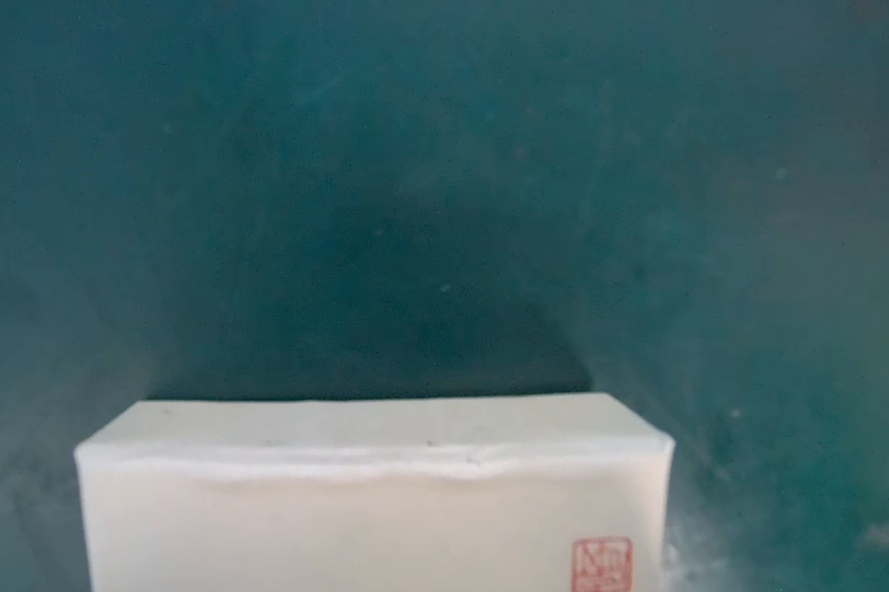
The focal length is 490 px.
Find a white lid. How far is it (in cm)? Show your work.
Pixel: (364, 551)
Edges: (87, 548), (661, 548)
Span in pixels = 661 - 87 = 574 px
Physical span ≈ 8.0 cm
Depth = focal length * physical span / span in pixels = 490 * 8.0 / 574 = 6.8 cm
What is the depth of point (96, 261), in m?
0.087
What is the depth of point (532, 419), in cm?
7.7
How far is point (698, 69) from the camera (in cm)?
8.5
